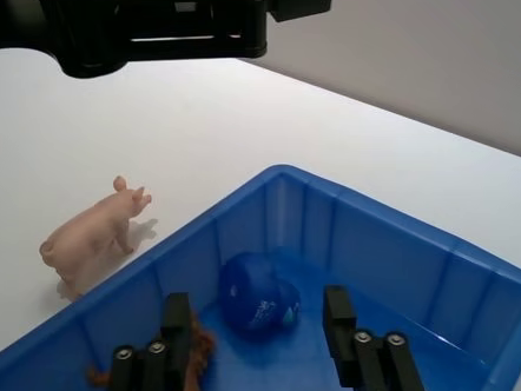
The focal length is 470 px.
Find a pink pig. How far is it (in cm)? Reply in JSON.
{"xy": [71, 249], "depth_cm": 30.2}
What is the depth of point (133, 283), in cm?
25.4
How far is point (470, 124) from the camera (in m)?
0.474
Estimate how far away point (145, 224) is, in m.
0.386
